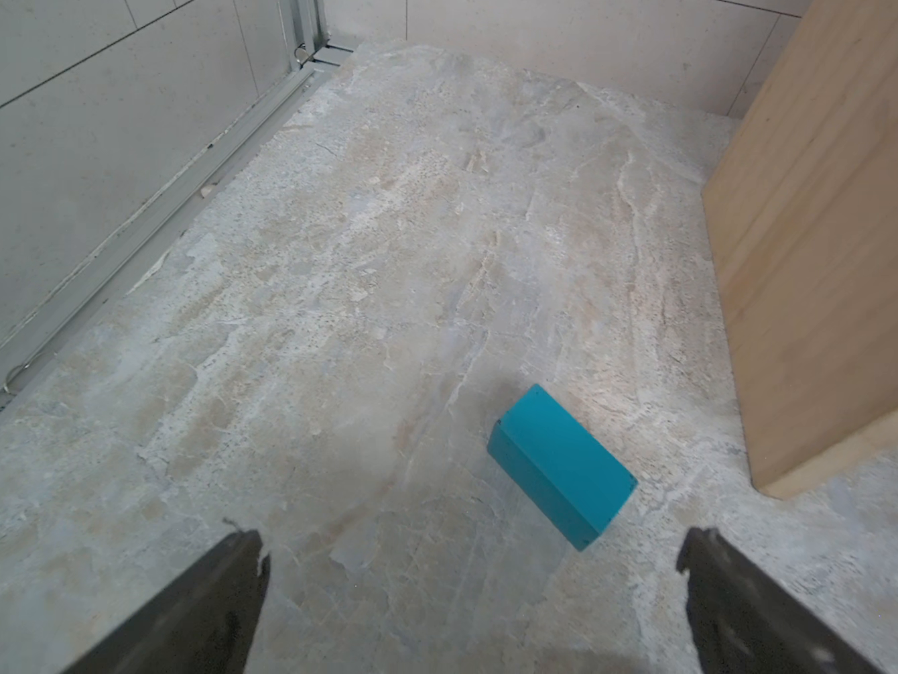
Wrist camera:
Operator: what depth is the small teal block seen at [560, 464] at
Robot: ~6.4 in
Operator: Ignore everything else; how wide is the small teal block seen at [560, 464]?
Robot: ~1.3 in
